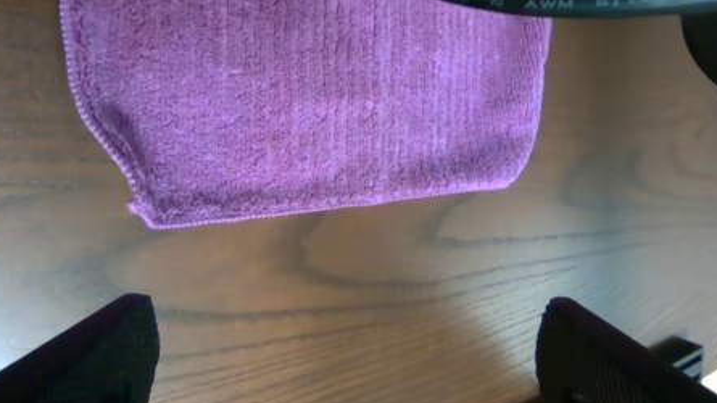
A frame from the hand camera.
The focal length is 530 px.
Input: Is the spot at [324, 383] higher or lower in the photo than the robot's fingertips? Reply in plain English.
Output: In the photo, the spot at [324, 383] appears lower than the robot's fingertips.
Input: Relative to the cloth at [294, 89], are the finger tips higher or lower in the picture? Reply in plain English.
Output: The finger tips are lower in the picture.
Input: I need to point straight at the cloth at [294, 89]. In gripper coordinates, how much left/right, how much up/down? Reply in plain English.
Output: Aligning the claw with the cloth at [294, 89] in the tool frame takes 2.4 cm to the left and 2.4 cm down.
